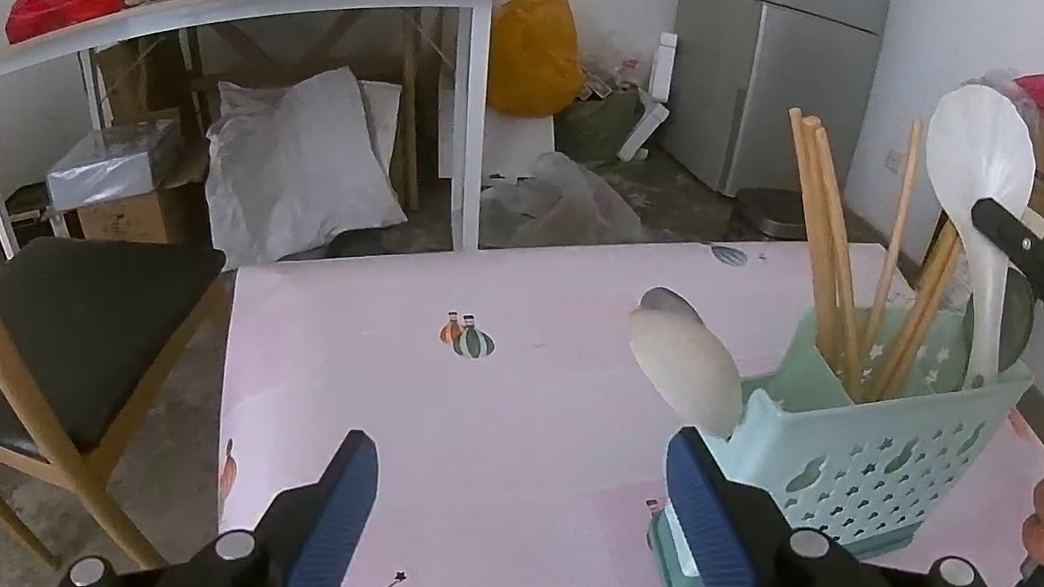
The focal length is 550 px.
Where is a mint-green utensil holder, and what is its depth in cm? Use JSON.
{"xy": [863, 474], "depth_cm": 19.9}
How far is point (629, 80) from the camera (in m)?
1.970
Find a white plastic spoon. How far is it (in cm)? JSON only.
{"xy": [686, 361], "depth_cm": 18.3}
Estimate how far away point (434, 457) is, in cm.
31.4
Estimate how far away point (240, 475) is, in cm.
29.1
